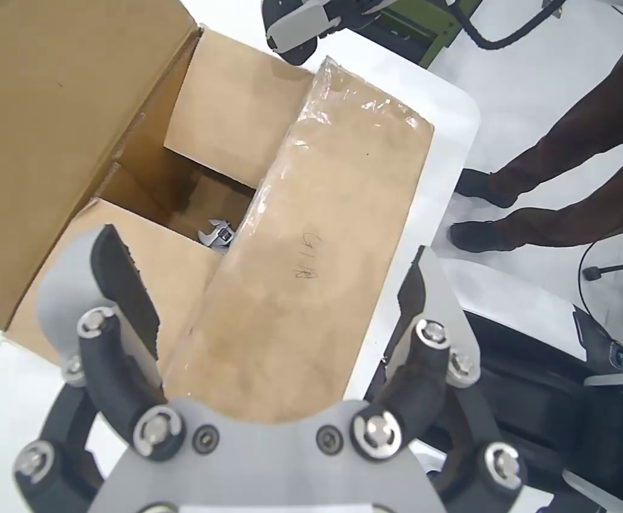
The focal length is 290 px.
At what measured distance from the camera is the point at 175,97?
0.817ft

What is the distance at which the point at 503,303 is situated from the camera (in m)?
0.74

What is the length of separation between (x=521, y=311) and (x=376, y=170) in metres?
0.68

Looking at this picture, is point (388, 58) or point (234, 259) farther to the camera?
point (388, 58)

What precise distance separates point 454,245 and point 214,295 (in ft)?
3.73

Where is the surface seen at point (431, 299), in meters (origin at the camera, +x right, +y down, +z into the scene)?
(0.039, 0.014, 0.102)

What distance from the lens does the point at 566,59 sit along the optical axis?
4.727 ft

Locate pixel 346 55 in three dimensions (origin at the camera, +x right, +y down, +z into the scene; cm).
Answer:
(5.9, -32.3, 45.1)

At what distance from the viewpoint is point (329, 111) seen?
244mm

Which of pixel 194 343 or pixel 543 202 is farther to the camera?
pixel 543 202

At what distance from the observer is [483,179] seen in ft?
3.74

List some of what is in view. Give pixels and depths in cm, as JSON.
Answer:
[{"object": "wrench", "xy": [218, 233], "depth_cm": 35.7}]

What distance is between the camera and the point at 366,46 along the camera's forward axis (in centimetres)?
46.3

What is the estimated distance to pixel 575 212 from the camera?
807 mm

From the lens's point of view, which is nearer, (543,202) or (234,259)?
(234,259)

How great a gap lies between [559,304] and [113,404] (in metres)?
0.95

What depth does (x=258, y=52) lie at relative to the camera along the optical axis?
240mm

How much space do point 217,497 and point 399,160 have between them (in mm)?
255
